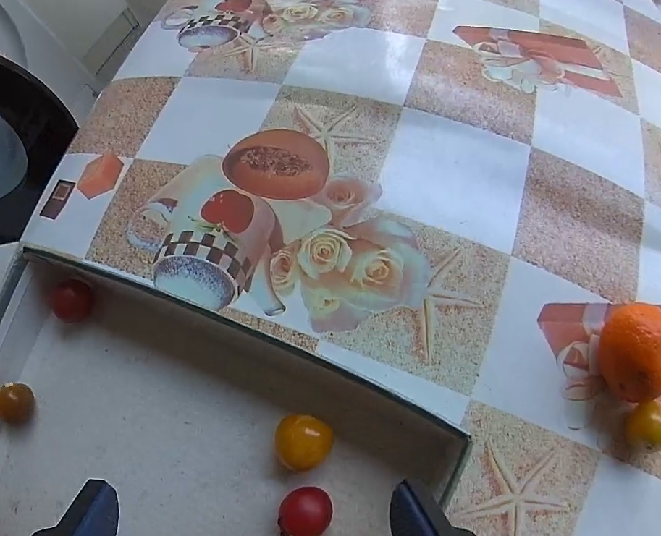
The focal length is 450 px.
Give the depth of the spot at (x=200, y=45) relative to the camera.
1: 26.0 cm
2: 42.8 cm

1

What is the distance between the spot at (x=386, y=299) and the spot at (x=358, y=351), measured point to point?
1: 1.3 cm
2: 2.5 cm
3: 0.7 cm
4: 0.3 cm

2

Range to the spot at (x=386, y=299)?
1: 5.3 cm
2: 18.5 cm
3: 9.9 cm

2

Work out how far the spot at (x=292, y=458) is from the camera's viewpoint.
1: 7.7 cm
2: 14.8 cm

2

Estimate depth: the spot at (x=358, y=351).
1: 30.7 cm
2: 17.8 cm

2

